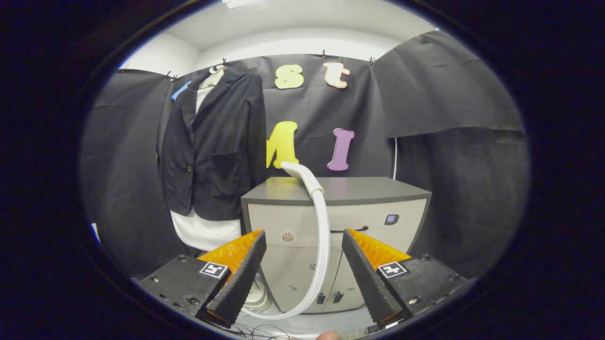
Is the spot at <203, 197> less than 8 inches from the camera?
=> nope
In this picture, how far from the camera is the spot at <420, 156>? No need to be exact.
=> 28 inches
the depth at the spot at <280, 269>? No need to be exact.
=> 15 inches
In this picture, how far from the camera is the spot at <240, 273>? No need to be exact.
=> 3 inches
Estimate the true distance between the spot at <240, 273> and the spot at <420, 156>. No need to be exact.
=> 38 inches
